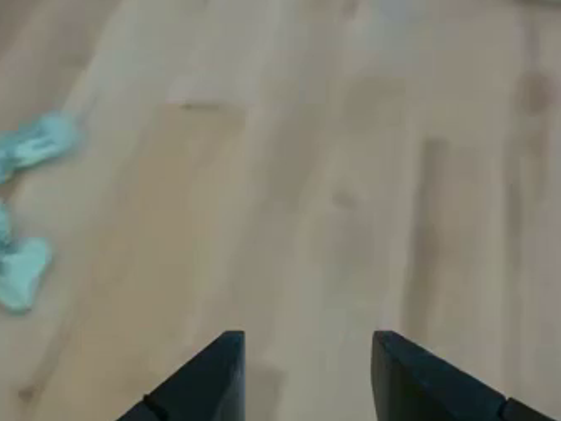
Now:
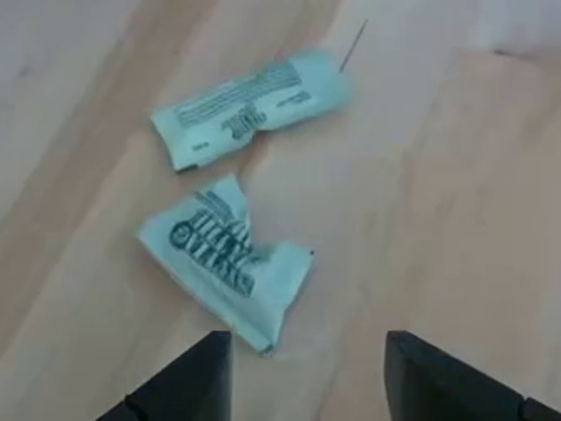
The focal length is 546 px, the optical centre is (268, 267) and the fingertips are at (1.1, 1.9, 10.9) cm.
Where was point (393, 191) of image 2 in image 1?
[110, 201]
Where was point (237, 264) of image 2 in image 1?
out of view
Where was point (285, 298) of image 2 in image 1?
[31, 275]
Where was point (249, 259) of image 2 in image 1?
[7, 252]
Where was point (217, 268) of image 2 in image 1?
out of view
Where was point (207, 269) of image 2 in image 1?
out of view
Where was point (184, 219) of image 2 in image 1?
out of view
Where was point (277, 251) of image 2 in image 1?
[27, 245]
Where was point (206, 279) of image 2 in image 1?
out of view
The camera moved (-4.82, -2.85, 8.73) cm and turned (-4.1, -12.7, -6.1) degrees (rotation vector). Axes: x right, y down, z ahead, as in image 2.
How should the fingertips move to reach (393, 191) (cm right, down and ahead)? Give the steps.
Same point in image 1: (110, 201)
Lens distortion: small
With the camera's turn undone = (110, 201) rotated by (4.1, 12.7, 6.1) degrees = (244, 154)
Shift in x = 244 - 393 = -149 px
Pixels from centre = 244 - 268 = -24 px
Depth = (focal length × move right - pixels from centre × move ahead) / shift = (546 × (-4.82) - (-24) × 8.73) / (-149) = (-2631.72 - (-209.52)) / (-149) = -2422.2 / (-149) = 16.3 cm
Right of the camera = (x - centre x) × depth / focal length = (393 - 268) × 16.3 / 546 = 3.7 cm
Down from the camera = (y - centre y) × depth / focal length = (191 - 267) × 16.3 / 546 = -2.3 cm
Offset = (right, down, depth) - fingertips = (3.7, -2.3, 16.3) - (1.1, 1.9, 10.9) = (2.6, -4.2, 5.4) cm
Would closing now pinch that exact spot? no
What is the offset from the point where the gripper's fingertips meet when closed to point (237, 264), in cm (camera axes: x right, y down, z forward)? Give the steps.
Same point in image 1: out of view, so can't triangulate
Depth by eye ≈ 14.6 cm
Right of the camera = (x - centre x) × depth / focal length = (237 - 268) × 14.6 / 546 = -0.8 cm
Down from the camera = (y - centre y) × depth / focal length = (264 - 267) × 14.6 / 546 = -0.1 cm
Offset = (right, down, depth) - fingertips = (-0.8, -0.1, 14.6) - (1.1, 1.9, 10.9) = (-1.9, -2.0, 3.7) cm
Would closing now pinch that exact spot? no
